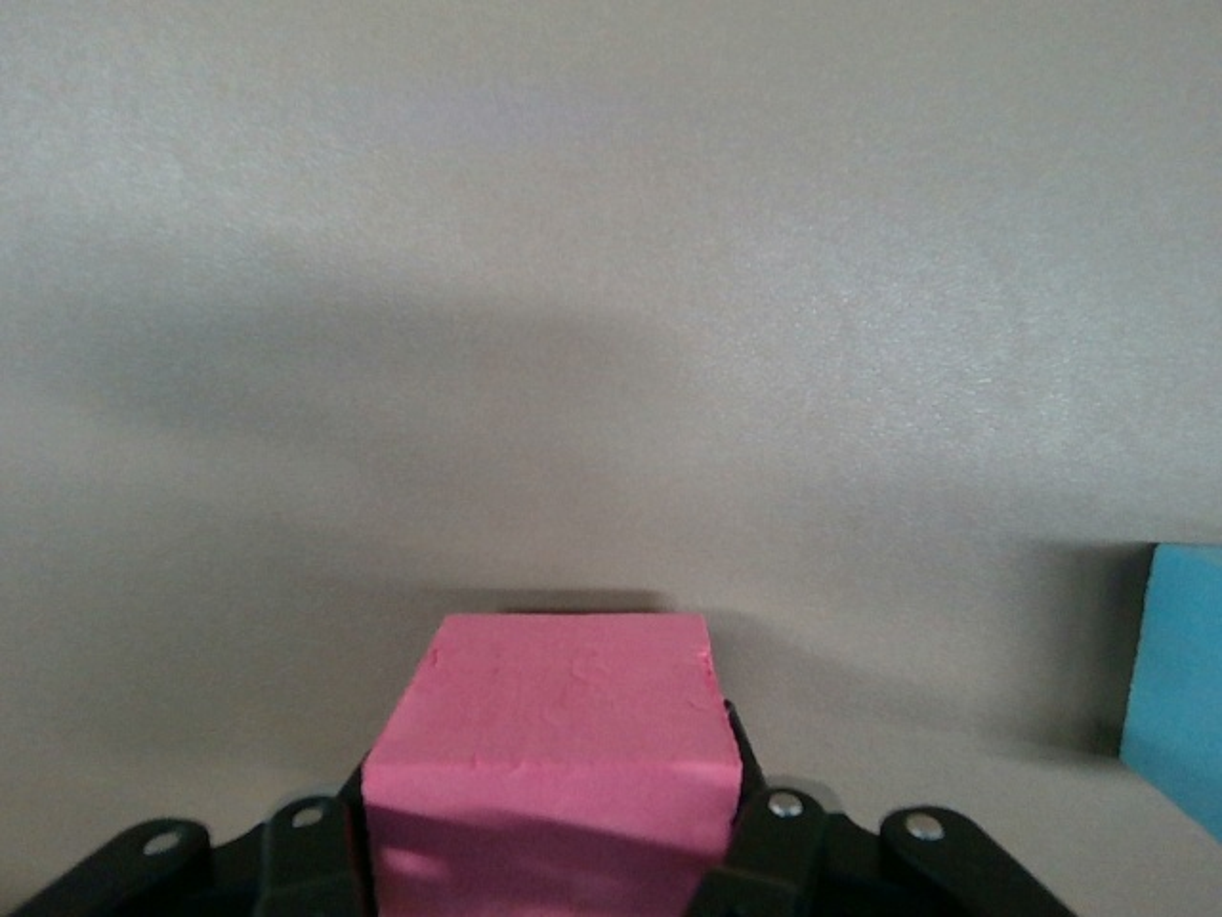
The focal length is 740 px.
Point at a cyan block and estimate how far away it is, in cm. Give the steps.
Pixel: (1173, 725)
Edge pixels: (1171, 545), (1171, 799)
Size in the image = 799 − 545 = 254 px
Physical size ≈ 6.0 cm
Distance = focal length × physical size / size in the image = 740 × 6.0 / 254 = 17.5 cm
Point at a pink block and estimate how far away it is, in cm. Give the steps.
Pixel: (554, 768)
Edge pixels: (365, 765), (739, 765)
Size in the image = 739 − 365 = 374 px
Physical size ≈ 5.7 cm
Distance = focal length × physical size / size in the image = 740 × 5.7 / 374 = 11.3 cm
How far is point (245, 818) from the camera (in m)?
0.198
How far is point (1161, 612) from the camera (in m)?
0.180
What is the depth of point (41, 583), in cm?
19.0
